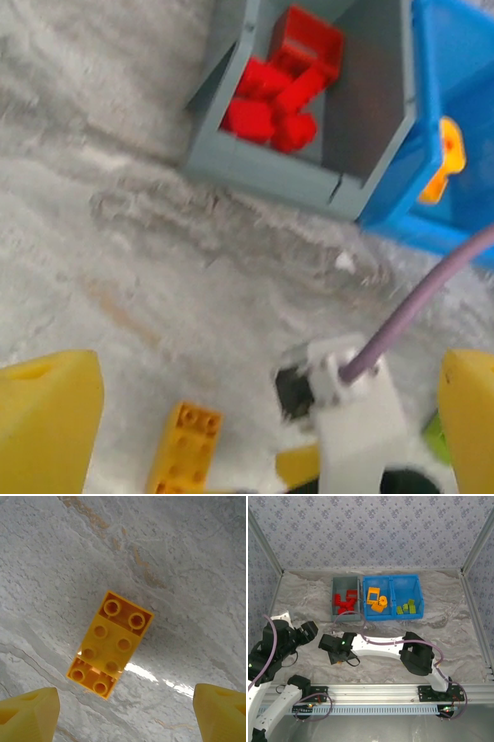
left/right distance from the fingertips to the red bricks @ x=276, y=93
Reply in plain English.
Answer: The side offset from the fingertips to the red bricks @ x=276, y=93 works out to 6 mm to the right.
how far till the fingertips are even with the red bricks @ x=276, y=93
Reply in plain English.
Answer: Only counting the approach direction, the red bricks @ x=276, y=93 is forward of the fingertip plane by 367 mm.
